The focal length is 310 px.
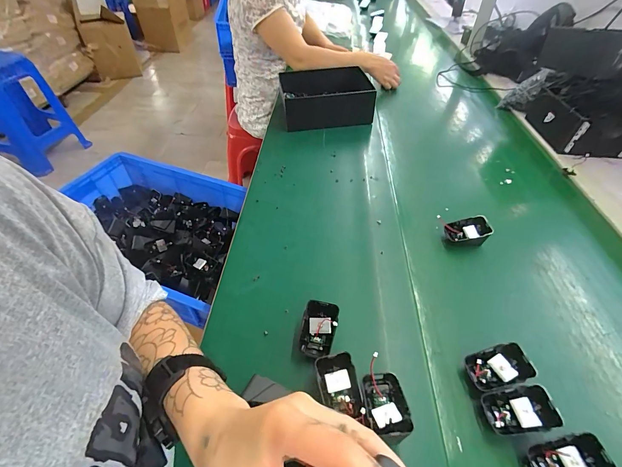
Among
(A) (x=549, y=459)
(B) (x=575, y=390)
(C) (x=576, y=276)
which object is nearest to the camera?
(A) (x=549, y=459)

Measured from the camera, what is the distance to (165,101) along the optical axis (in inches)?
98.82

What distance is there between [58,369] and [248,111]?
3.933ft

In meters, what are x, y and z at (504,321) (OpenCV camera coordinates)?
(0.278, 0.126, 0.444)

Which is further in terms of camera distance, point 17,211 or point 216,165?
point 216,165

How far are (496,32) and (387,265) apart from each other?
147.3cm

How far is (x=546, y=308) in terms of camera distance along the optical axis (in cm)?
45.8

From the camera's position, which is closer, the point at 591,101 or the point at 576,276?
the point at 576,276

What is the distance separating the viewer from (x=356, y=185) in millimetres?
647

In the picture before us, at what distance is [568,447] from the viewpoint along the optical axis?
32.0 cm

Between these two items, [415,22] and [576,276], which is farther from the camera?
[415,22]

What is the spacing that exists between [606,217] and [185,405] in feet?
2.61

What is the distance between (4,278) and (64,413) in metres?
0.09

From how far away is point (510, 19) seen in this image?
4.644 ft

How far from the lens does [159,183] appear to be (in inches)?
41.03

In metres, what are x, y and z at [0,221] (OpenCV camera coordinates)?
(-0.185, -0.007, 0.184)

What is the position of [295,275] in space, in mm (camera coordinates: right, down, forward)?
(-24, 67, 499)

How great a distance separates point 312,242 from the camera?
549mm

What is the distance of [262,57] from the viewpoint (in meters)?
1.07

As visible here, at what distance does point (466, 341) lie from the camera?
429mm

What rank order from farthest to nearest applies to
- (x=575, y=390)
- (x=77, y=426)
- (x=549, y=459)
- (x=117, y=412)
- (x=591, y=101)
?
(x=591, y=101)
(x=575, y=390)
(x=549, y=459)
(x=117, y=412)
(x=77, y=426)

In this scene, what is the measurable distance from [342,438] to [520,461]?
305 millimetres

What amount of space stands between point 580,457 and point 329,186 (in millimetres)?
526
